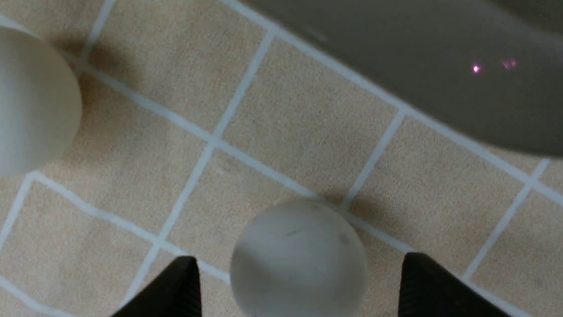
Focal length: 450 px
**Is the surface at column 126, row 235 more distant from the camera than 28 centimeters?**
no

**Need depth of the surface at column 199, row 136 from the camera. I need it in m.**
~0.147 meters

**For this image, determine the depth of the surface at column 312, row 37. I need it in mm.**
~141 millimeters

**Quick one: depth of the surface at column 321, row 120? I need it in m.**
~0.146 meters

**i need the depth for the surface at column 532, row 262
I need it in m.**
~0.153 meters

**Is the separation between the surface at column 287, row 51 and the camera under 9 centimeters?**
no

